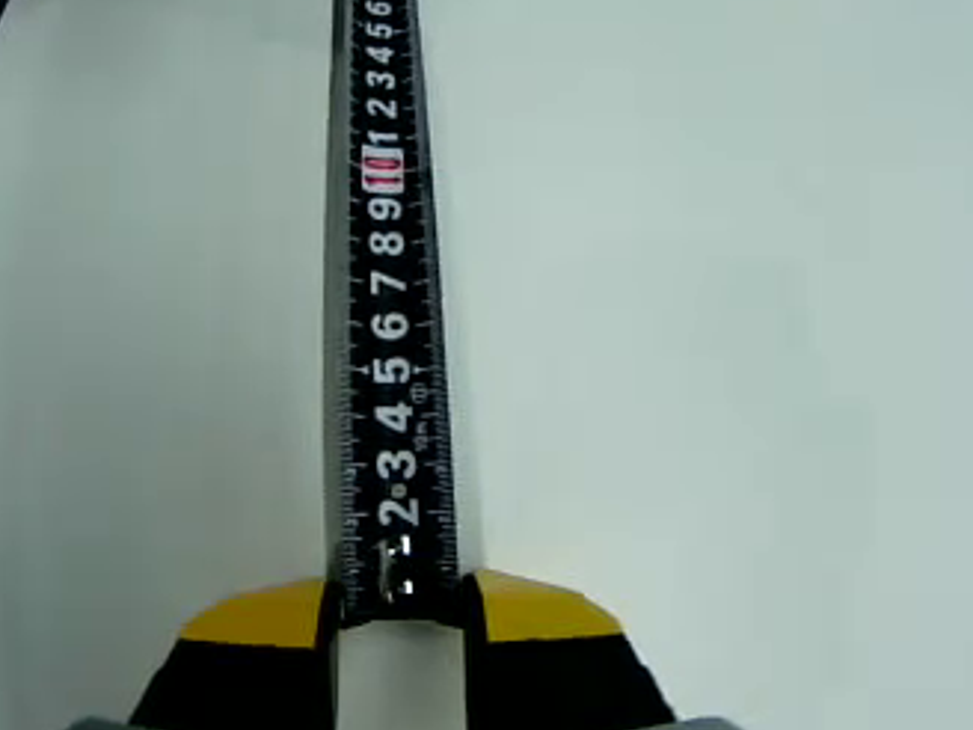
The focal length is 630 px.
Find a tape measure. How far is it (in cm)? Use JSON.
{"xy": [398, 556], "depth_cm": 11.5}
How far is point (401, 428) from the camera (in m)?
0.127
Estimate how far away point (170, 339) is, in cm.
15.1
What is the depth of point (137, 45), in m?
0.190
